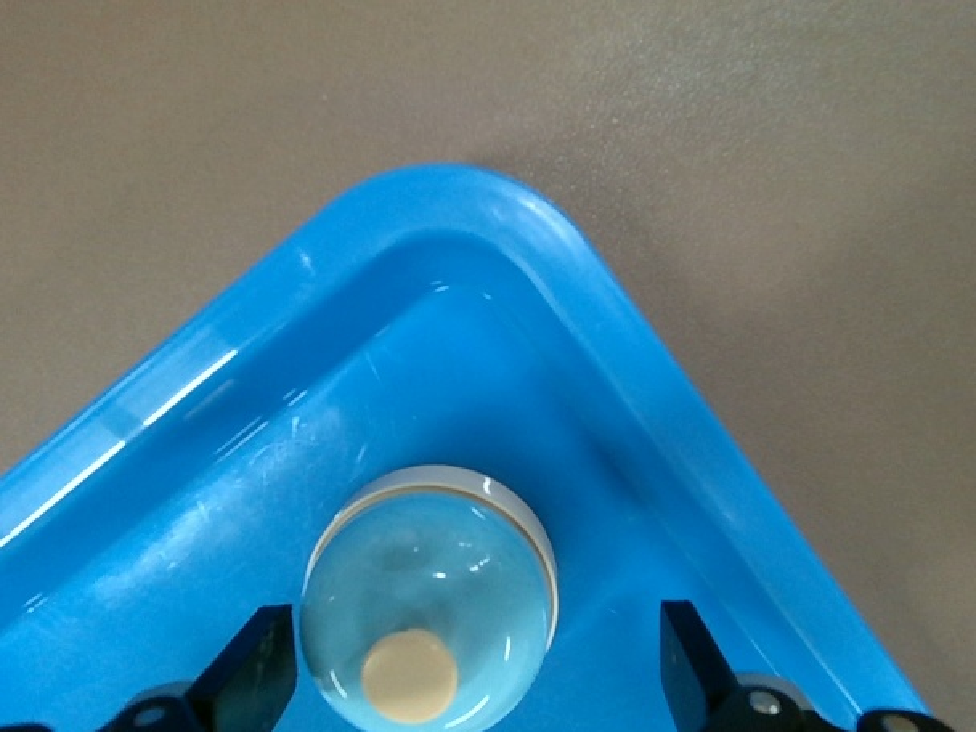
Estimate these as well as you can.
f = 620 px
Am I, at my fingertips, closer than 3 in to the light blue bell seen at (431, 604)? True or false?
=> True
